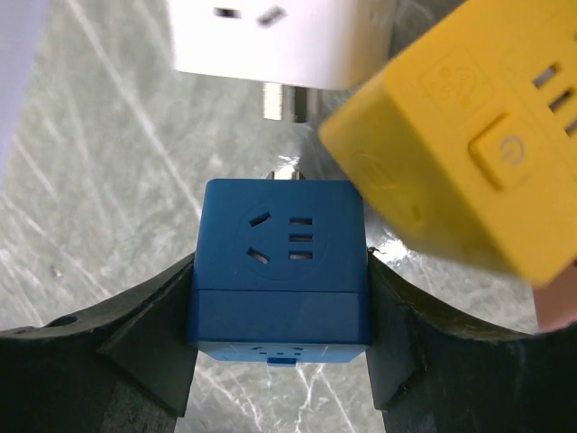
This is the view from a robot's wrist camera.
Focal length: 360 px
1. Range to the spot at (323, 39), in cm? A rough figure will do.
I'd say 9 cm.
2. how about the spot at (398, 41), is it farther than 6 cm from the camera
Yes
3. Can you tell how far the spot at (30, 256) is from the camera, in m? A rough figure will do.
It's 0.38 m away.
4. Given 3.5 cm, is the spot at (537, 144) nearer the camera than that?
No
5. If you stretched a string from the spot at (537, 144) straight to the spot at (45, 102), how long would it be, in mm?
Looks like 291 mm.
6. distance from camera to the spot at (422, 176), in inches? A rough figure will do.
About 3 in from the camera.
